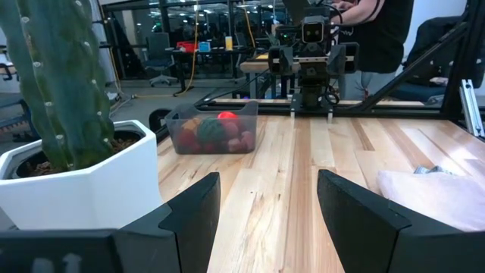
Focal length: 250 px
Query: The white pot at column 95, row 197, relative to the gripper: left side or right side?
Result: left
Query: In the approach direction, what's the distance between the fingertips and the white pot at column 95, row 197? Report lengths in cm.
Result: around 7 centimetres
